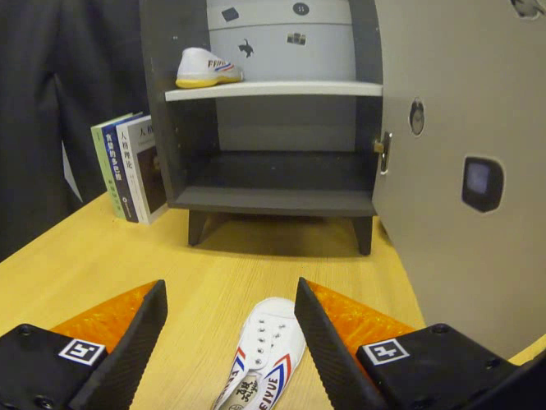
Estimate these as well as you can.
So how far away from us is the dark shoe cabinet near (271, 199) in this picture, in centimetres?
43.4 centimeters
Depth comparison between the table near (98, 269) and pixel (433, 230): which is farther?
the table near (98, 269)
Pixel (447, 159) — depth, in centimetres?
19.6 centimeters
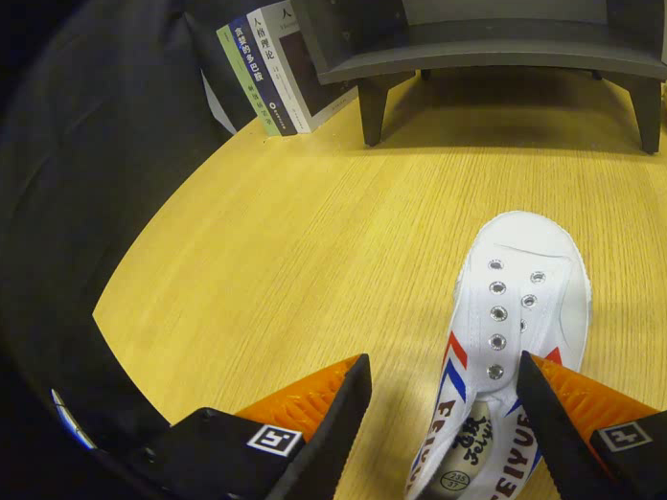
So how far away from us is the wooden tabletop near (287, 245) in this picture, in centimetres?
32.7 centimeters
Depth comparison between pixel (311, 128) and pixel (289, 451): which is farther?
pixel (311, 128)
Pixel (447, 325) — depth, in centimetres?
20.1 centimeters
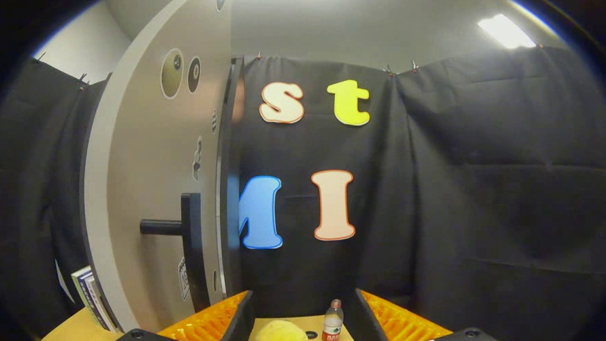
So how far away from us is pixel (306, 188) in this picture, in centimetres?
87.1 centimeters
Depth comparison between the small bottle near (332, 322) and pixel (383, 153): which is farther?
pixel (383, 153)
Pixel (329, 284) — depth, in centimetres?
81.8 centimeters
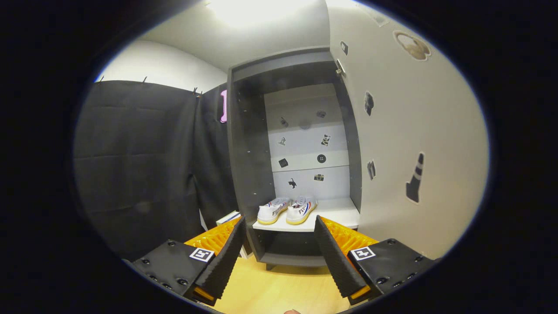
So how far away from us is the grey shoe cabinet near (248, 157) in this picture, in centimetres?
47.0 centimeters
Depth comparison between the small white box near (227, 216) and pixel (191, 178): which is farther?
pixel (191, 178)
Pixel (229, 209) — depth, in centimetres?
88.0 centimeters
